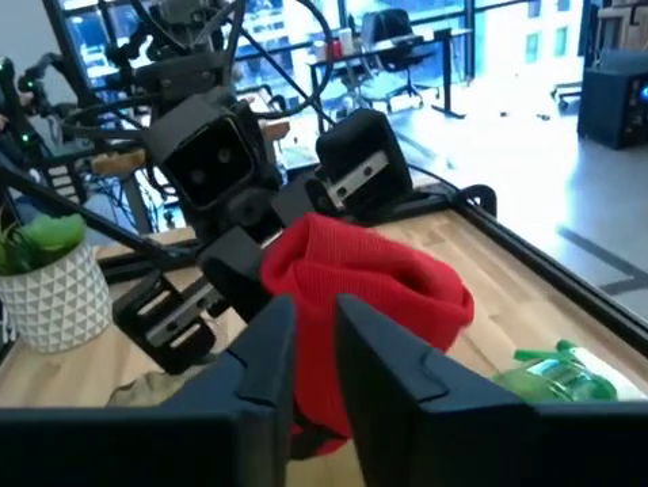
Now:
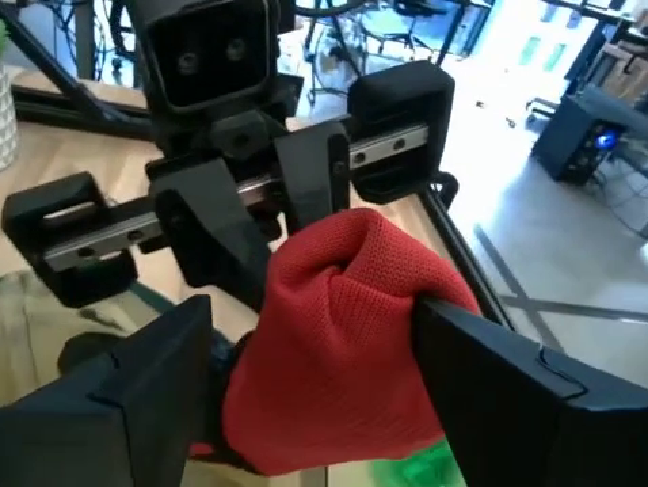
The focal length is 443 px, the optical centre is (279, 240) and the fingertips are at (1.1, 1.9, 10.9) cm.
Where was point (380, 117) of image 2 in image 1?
[346, 159]
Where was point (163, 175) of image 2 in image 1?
[204, 250]
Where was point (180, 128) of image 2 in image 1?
[210, 221]
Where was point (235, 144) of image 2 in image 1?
[246, 215]
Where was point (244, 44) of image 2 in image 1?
[228, 150]
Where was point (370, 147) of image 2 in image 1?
[346, 181]
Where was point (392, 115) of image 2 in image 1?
[354, 155]
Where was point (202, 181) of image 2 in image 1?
[229, 244]
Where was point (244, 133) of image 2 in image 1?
[249, 205]
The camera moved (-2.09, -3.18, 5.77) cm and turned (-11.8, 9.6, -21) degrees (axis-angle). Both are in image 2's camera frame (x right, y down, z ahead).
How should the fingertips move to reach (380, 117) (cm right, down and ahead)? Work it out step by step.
Match in image 1: (346, 159)
Lens distortion: small
With the camera's turn undone = (346, 159) rotated by (11.8, -9.6, 21) degrees = (317, 81)
Shift in x = 317 - 380 = -63 px
Pixels from centre = 317 - 279 = 38 px
Depth = (focal length · move right - pixels from centre · move ahead) / shift = (443 · (-2.09) - 38 · 5.77) / (-63) = (-925.87 - 219.26) / (-63) = -1145.13 / (-63) = 18.2 cm
Right of the camera = (x - centre x) · depth / focal length = (380 - 279) · 18.2 / 443 = 4.1 cm
Down from the camera = (y - centre y) · depth / focal length = (117 - 240) · 18.2 / 443 = -5.1 cm
From the fingertips = (right, down, depth) - fingertips = (4.1, -5.1, 18.2) - (1.1, 1.9, 10.9) = (3.0, -7.0, 7.3) cm
Would the fingertips close on that exact spot? no
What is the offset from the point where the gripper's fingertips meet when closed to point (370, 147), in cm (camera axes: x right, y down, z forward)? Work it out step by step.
Match in image 1: (346, 181)
Lens distortion: small
With the camera's turn undone = (346, 181) rotated by (11.8, -9.6, 21) degrees = (308, 104)
Shift in x = 308 - 370 = -62 px
Pixels from centre = 308 - 279 = 29 px
Depth = (focal length · move right - pixels from centre · move ahead) / shift = (443 · (-2.09) - 29 · 5.77) / (-62) = (-925.87 - 167.33) / (-62) = -1093.2 / (-62) = 17.6 cm
Right of the camera = (x - centre x) · depth / focal length = (370 - 279) · 17.6 / 443 = 3.6 cm
Down from the camera = (y - centre y) · depth / focal length = (147 - 240) · 17.6 / 443 = -3.7 cm
From the fingertips = (right, down, depth) - fingertips = (3.6, -3.7, 17.6) - (1.1, 1.9, 10.9) = (2.5, -5.6, 6.7) cm
Would the fingertips close on that exact spot? no
